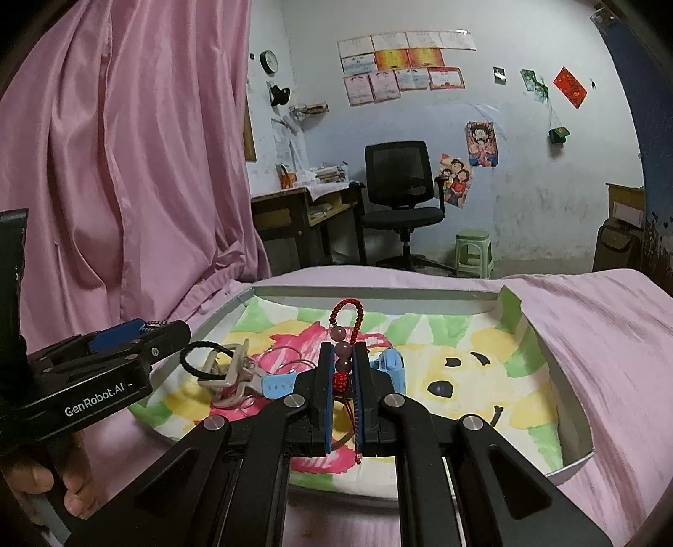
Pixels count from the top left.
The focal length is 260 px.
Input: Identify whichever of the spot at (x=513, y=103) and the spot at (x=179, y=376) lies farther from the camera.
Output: the spot at (x=513, y=103)
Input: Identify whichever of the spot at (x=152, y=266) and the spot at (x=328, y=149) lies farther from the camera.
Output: the spot at (x=328, y=149)
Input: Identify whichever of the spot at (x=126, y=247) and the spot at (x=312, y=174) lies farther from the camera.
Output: the spot at (x=312, y=174)
